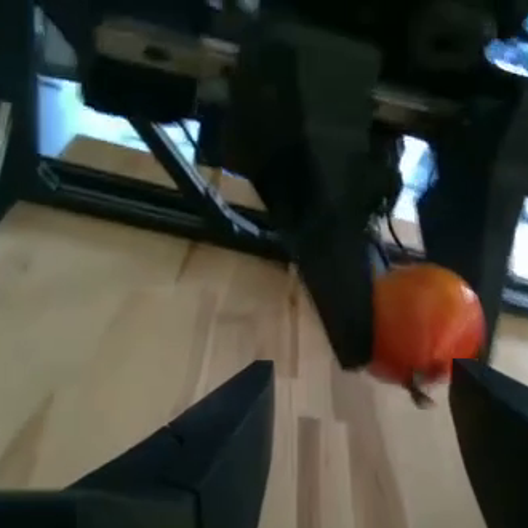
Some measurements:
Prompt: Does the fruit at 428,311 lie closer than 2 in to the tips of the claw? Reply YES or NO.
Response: YES

